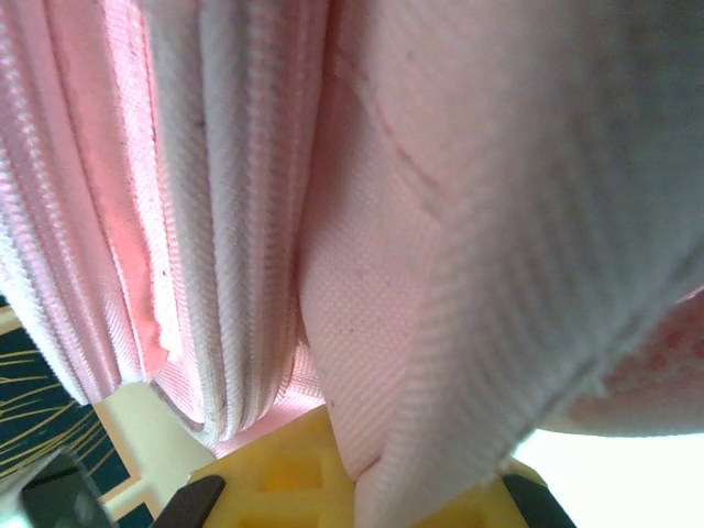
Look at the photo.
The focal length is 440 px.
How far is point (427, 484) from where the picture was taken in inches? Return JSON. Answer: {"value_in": 2.3}
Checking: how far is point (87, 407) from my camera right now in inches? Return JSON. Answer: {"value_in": 27.2}
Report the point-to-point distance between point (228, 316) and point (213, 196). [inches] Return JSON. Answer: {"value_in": 0.9}
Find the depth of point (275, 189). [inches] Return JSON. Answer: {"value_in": 2.8}
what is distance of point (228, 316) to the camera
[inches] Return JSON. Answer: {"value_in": 3.2}
